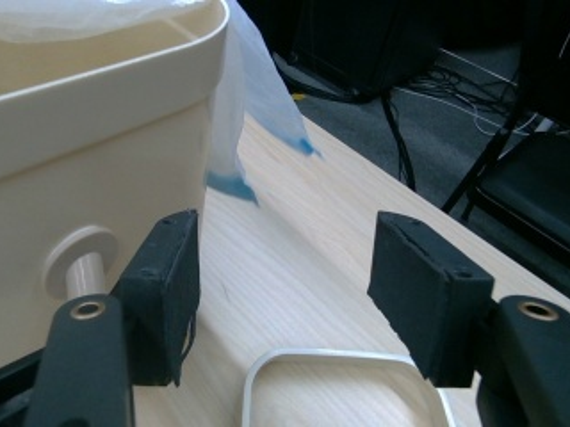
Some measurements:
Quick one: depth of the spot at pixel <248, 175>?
The spot at pixel <248, 175> sits 0.52 meters from the camera.
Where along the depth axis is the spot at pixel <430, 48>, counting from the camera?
Along the camera's viewing axis, the spot at pixel <430, 48> is 2.05 meters out.
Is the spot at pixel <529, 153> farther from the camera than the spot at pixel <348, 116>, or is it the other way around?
Comparing how far the spot at pixel <529, 153> and the spot at pixel <348, 116> are from the camera, the farther is the spot at pixel <348, 116>.
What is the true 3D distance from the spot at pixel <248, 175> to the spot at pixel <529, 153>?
The segment joining the spot at pixel <248, 175> and the spot at pixel <529, 153> has a length of 0.86 meters.
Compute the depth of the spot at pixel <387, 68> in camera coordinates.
The distance from the camera to the spot at pixel <387, 68> is 1.79 meters.
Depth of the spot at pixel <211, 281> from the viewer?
The z-distance from the camera to the spot at pixel <211, 281> is 0.40 meters.
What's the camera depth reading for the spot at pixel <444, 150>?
The spot at pixel <444, 150> sits 1.76 meters from the camera.
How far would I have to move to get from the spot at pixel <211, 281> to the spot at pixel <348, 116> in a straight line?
Measured point to point, the spot at pixel <211, 281> and the spot at pixel <348, 116> are 1.55 meters apart.
